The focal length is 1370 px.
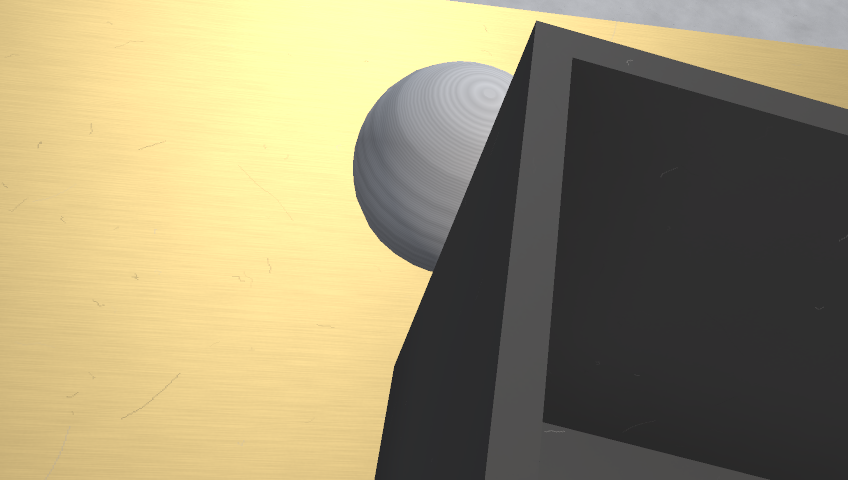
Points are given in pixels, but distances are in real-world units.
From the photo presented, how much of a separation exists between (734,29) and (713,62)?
1392 millimetres

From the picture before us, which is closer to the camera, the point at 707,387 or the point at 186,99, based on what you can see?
the point at 707,387

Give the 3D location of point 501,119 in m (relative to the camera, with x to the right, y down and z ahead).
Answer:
(0.016, -0.024, 0.277)

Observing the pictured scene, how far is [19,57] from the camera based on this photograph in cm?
39.0

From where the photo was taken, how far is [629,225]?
29.3cm

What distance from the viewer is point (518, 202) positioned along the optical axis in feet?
0.76

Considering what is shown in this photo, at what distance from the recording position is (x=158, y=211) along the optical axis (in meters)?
0.37

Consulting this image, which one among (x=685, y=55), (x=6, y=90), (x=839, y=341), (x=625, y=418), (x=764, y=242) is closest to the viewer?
(x=764, y=242)

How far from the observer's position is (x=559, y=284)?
1.018 ft

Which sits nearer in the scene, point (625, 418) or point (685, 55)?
point (625, 418)

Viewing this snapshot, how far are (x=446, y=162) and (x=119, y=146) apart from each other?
9.9cm

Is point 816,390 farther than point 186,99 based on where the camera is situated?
No

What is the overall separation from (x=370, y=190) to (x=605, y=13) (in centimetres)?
145.9

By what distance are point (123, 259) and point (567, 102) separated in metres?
0.15

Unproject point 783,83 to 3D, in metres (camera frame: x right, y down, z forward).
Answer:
(0.123, -0.054, 0.470)

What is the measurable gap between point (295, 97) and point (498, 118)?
0.14m

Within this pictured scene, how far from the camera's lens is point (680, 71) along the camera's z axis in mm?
266

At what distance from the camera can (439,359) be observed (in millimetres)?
275

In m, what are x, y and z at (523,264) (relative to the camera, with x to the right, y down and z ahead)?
(0.016, 0.004, 0.224)

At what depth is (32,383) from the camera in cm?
32.5

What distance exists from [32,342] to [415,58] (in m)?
0.16

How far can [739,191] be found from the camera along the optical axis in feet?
0.92

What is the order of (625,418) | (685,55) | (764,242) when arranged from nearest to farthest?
(764,242) → (625,418) → (685,55)
